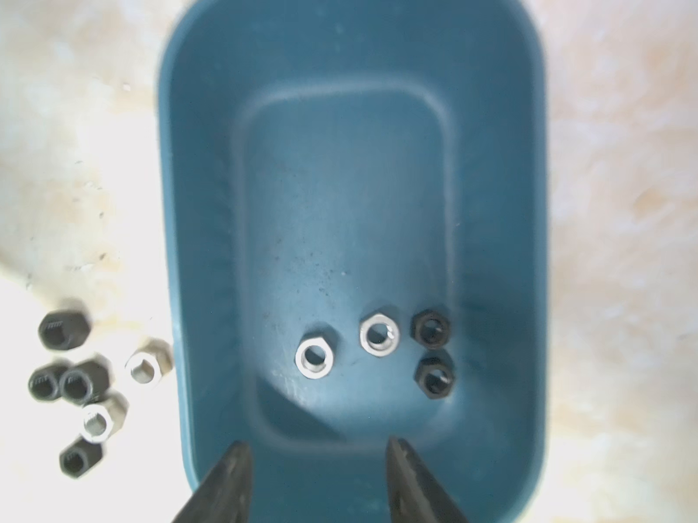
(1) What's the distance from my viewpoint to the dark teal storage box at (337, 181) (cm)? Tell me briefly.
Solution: Roughly 19.1 cm.
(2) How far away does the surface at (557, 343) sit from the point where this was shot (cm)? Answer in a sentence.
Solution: It's 19.8 cm away.
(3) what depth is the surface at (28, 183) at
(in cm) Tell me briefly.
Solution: Depth: 18.3 cm.
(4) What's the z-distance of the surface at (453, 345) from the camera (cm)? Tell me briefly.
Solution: Approximately 19.1 cm.
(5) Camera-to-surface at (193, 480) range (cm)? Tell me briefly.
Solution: Roughly 12.1 cm.
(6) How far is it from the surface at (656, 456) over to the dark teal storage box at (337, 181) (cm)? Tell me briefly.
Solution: 26.1 cm
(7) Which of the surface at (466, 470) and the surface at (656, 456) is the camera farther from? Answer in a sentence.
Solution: The surface at (656, 456), it's more distant.
